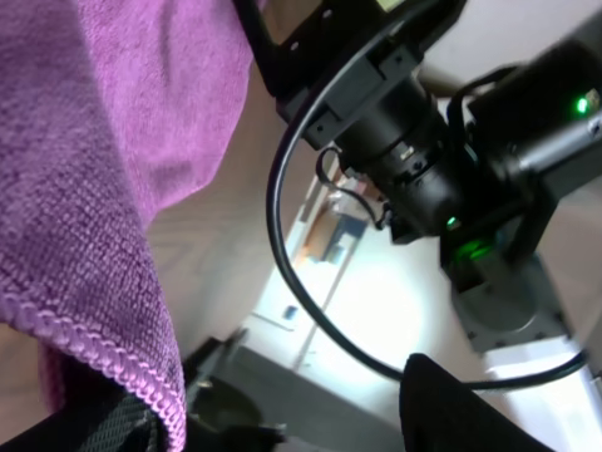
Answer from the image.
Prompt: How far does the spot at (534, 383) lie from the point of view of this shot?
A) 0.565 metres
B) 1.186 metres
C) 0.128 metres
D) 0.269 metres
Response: D

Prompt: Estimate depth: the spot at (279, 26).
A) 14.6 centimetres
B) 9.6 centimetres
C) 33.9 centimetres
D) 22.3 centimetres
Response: C

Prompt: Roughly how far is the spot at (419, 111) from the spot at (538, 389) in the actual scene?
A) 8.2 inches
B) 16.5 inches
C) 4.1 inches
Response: A

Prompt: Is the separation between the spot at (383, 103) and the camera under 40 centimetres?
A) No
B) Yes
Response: B

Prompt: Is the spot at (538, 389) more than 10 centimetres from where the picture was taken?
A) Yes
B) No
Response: A

